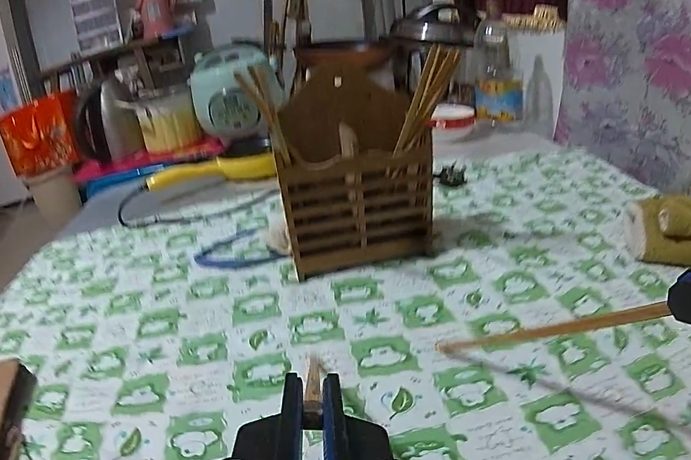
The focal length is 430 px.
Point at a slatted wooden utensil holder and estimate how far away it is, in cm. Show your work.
Pixel: (355, 210)
Opposite edges: (278, 179), (432, 150)
Size in pixels = √((432 - 278)² + (179 - 150)²) = 157 px
Actual size ≈ 14.4 cm
Depth = focal length × actual size / size in pixels = 430 × 14.4 / 157 = 39.4 cm
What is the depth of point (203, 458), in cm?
25.4
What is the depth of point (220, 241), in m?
0.524
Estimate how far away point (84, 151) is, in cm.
97.3
